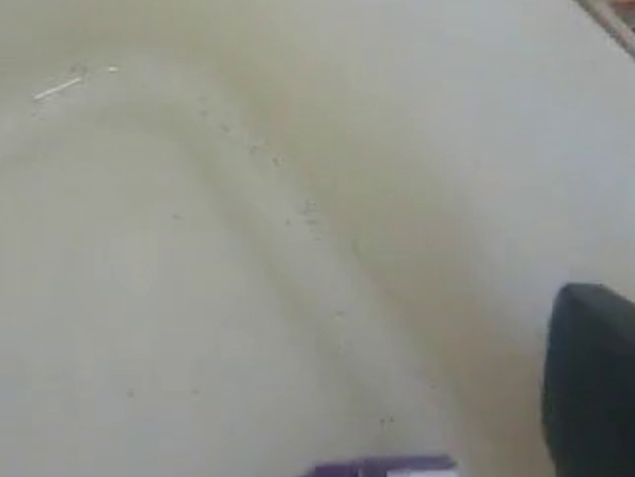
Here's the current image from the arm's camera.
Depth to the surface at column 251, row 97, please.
31.9 centimeters
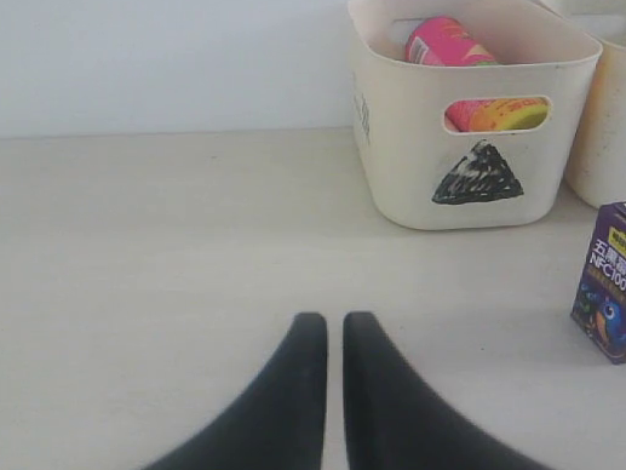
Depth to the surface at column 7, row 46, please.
62.7 centimeters
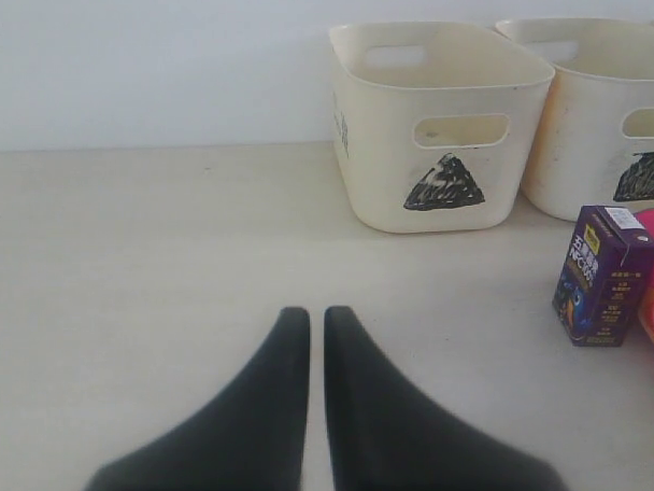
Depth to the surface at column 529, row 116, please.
44.2 centimeters
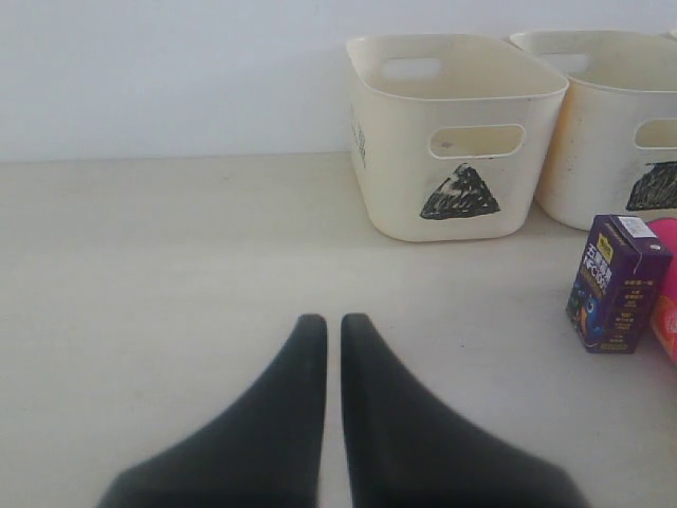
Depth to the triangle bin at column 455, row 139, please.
49.8 centimeters
